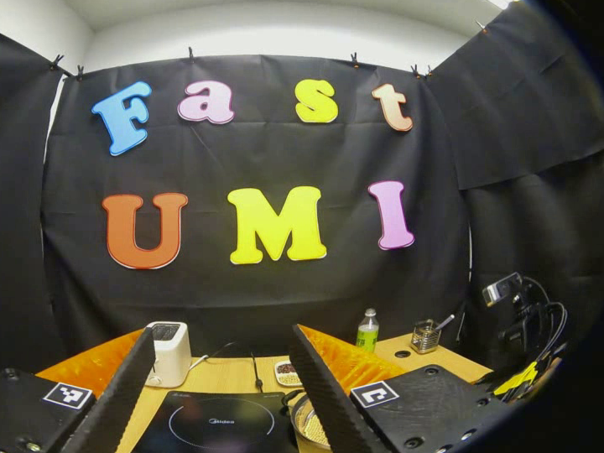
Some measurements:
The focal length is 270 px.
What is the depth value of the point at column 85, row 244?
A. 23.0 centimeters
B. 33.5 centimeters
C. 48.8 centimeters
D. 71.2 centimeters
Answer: D.
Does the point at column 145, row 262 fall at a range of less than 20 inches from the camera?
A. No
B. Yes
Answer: A.
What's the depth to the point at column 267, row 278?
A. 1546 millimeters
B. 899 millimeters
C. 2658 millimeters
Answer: B.
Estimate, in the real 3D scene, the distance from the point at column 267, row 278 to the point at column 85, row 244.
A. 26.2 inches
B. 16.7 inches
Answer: A.
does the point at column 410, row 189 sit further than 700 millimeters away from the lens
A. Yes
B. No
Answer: A.
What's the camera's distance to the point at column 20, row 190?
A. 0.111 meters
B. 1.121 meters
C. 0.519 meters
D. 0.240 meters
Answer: C.
